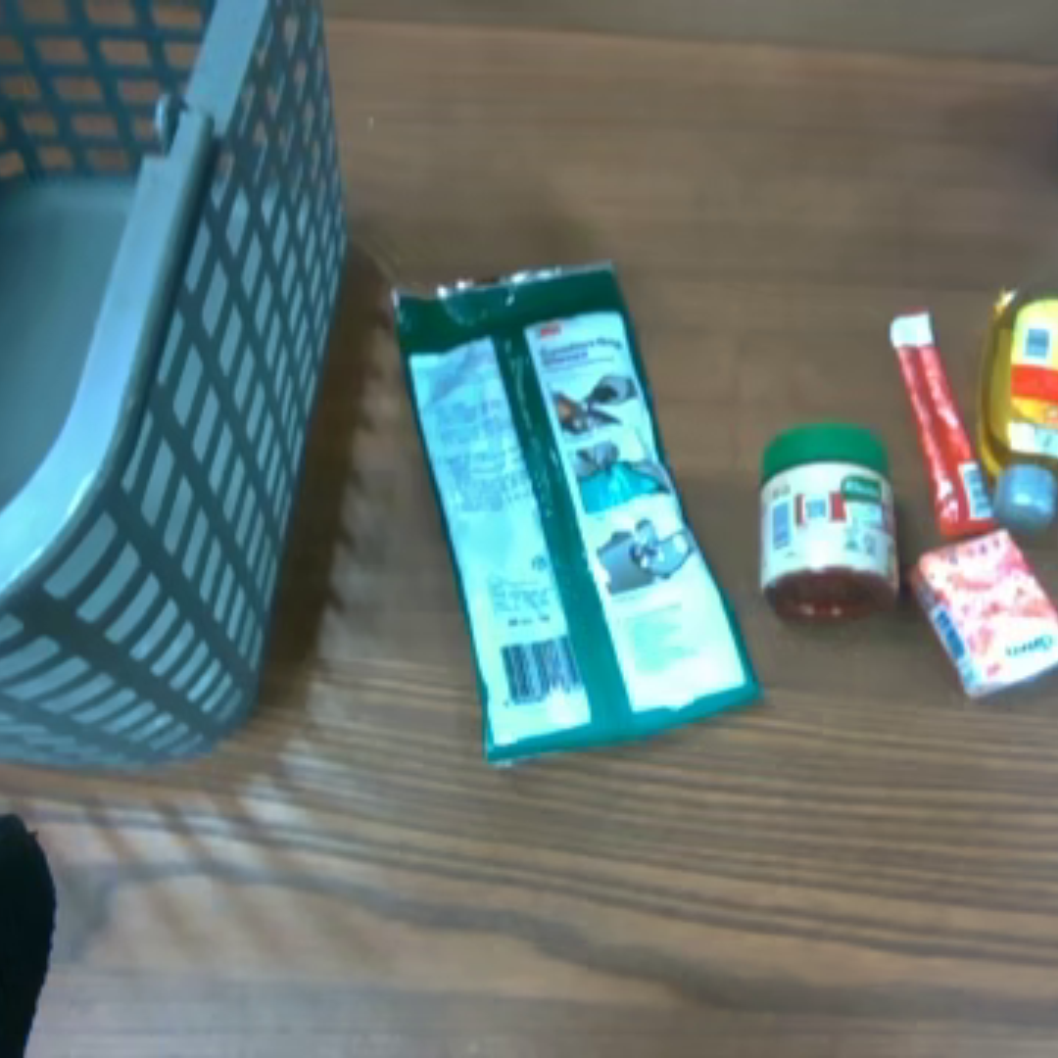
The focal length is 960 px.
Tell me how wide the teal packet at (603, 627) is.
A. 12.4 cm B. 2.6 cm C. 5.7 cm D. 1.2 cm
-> A. 12.4 cm
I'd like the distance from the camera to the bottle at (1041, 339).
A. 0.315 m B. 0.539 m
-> B. 0.539 m
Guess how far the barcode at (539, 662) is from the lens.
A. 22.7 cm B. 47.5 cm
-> B. 47.5 cm
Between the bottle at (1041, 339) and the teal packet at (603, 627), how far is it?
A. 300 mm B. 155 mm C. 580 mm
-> A. 300 mm
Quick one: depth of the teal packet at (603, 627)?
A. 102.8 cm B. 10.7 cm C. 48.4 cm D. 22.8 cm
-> C. 48.4 cm
